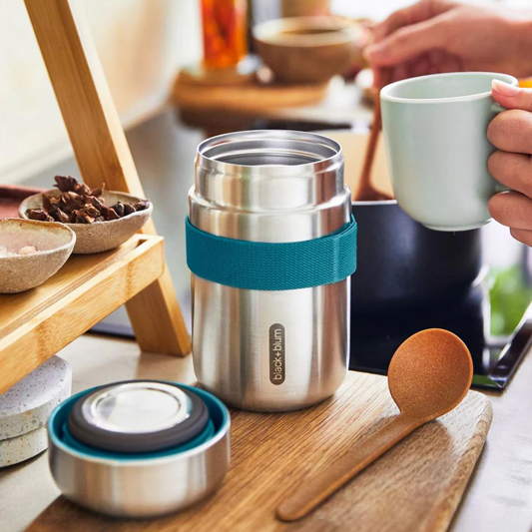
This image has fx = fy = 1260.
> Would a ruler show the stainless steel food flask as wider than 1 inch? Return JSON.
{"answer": true}
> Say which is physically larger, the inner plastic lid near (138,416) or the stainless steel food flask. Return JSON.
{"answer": "stainless steel food flask"}
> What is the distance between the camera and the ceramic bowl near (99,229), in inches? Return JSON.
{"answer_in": 30.0}
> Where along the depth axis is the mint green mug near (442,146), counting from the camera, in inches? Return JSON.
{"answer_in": 28.3}
